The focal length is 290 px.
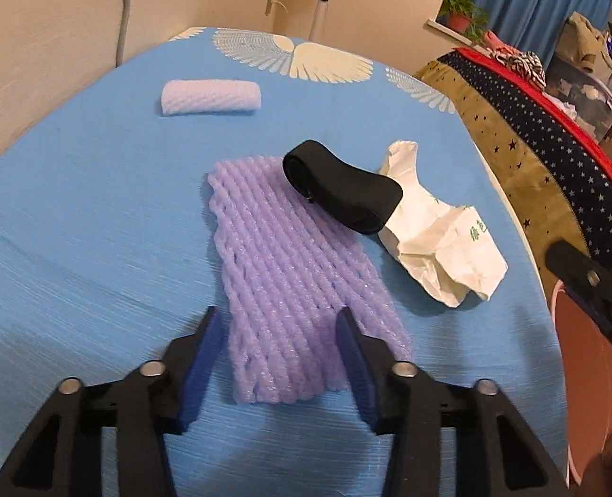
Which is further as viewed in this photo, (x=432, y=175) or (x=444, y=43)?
(x=444, y=43)

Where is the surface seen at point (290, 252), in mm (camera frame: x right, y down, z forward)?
(-8, 2, 146)

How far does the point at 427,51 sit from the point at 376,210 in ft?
5.307

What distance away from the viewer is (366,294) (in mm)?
140

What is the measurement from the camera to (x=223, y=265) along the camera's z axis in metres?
0.136

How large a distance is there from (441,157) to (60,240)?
33.5 cm

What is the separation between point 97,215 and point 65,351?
0.264ft

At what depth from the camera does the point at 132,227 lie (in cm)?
13.6

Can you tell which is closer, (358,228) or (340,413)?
(340,413)

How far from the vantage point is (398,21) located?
109.4 cm

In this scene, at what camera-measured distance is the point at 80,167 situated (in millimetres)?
148

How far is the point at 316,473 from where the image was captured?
9.1cm

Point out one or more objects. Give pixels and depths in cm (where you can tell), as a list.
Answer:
- blue counter [43,235]: 11.3 cm
- crumpled white paper bag [440,235]: 17.4 cm
- black strap [341,189]: 15.0 cm
- small white foam roll [212,98]: 22.1 cm
- purple foam net [289,291]

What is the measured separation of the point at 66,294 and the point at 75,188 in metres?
0.076

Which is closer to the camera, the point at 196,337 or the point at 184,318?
the point at 196,337

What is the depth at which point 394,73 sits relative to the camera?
42.6cm

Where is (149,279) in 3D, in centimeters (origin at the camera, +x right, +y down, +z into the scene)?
(-7.3, 1.5, 12.3)

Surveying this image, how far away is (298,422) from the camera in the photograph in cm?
10.3
